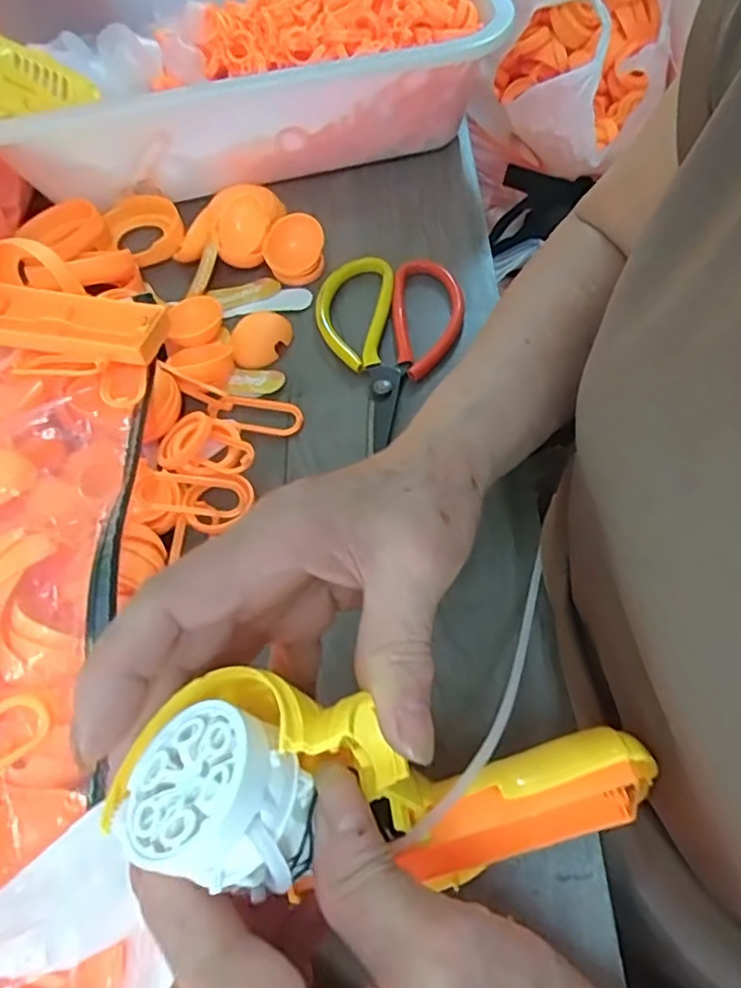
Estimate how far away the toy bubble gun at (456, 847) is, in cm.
16.9
